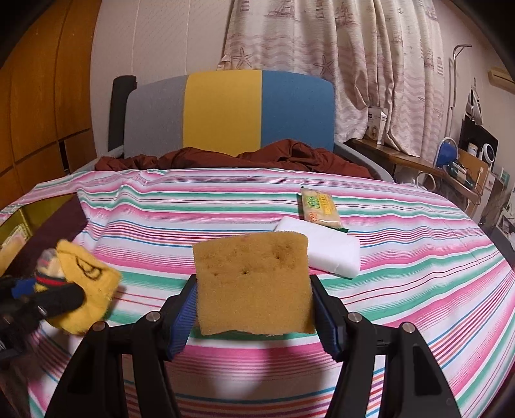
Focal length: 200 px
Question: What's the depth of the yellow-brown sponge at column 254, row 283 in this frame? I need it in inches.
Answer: about 4.1 inches

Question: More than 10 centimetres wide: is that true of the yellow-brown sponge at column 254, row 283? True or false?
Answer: false

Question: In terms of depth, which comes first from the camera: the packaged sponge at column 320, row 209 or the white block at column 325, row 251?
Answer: the white block

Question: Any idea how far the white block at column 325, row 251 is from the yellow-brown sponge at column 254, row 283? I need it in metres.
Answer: about 0.110 metres

